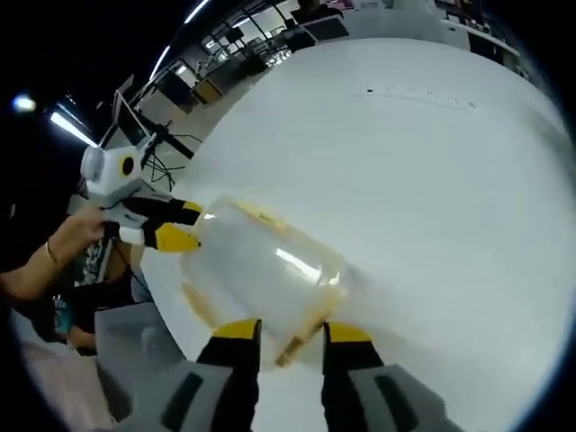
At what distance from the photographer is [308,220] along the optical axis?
0.23 metres

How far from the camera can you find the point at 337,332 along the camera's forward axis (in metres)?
0.09

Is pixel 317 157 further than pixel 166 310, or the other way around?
pixel 166 310

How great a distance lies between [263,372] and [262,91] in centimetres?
72.3

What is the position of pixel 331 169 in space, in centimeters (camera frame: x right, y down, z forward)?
(5.7, -8.3, 24.4)

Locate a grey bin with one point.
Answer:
[134, 346]

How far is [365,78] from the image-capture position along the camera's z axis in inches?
11.82

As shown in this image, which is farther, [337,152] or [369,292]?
[337,152]

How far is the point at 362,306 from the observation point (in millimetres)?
164

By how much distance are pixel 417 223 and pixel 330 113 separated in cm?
25.1

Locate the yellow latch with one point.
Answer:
[301,338]

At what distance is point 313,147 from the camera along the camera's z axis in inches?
10.90

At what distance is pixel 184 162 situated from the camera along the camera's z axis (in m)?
2.45

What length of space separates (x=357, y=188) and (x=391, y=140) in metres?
0.10

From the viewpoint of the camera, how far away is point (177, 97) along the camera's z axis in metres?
3.97

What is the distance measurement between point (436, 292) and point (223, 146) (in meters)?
0.52

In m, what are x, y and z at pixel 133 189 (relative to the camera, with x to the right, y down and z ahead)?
(-0.220, -0.058, 0.195)

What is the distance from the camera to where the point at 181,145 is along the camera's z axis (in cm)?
68.7

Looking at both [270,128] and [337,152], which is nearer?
[337,152]
